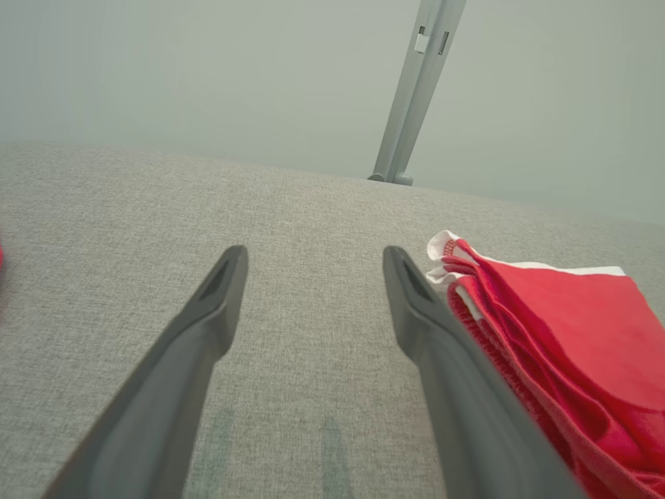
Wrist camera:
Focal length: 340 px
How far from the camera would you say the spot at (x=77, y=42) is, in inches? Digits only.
19.8
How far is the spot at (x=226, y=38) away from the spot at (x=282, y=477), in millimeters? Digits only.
601
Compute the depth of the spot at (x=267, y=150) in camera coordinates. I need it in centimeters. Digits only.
64.5
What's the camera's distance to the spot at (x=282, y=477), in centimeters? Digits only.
13.8
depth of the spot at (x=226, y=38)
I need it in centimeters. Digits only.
52.2
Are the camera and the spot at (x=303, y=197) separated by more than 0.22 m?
yep
